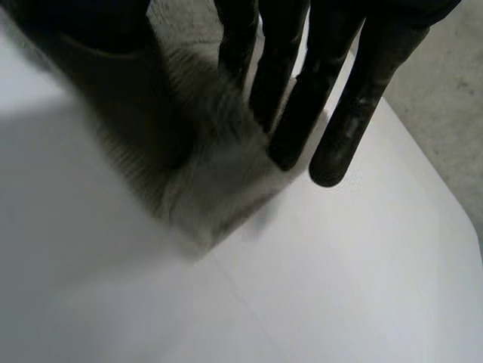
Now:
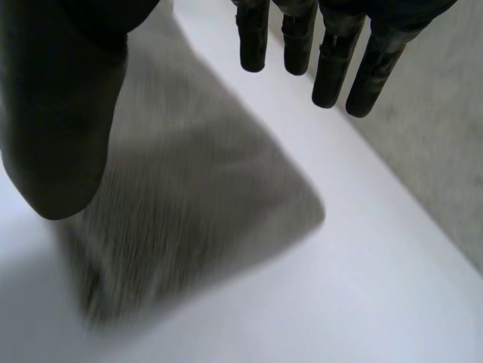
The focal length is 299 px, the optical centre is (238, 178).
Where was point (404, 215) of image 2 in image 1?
[379, 120]
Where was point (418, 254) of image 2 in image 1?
[390, 157]
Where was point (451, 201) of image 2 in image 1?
[429, 110]
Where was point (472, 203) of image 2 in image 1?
[451, 110]
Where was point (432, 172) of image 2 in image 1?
[413, 77]
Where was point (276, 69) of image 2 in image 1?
out of view
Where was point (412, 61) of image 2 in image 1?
out of view
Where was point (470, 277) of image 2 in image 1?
[438, 187]
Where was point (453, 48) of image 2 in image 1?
out of view
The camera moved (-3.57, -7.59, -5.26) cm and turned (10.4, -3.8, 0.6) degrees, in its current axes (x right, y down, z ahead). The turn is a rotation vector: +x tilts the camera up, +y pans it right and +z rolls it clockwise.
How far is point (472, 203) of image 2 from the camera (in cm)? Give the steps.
Match in image 1: (451, 110)
Lens distortion: small
Corrected for the turn = (451, 110) rotated by (-10.4, 3.8, -0.6) degrees = (476, 161)
Parallax in y = 161 - 203 = -42 px
Pixels from centre = 161 - 178 = -17 px
Depth = (focal length × move down - pixels from centre × move ahead) / parallax = (299 × (-7.59) - (-17) × (-5.26)) / (-42) = (-2269.41 - 89.42) / (-42) = -2358.83 / (-42) = 56.2 cm
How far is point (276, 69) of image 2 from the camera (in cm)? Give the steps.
Match in image 1: out of view, so can't triangulate
Depth by eye ≈ 56.1 cm
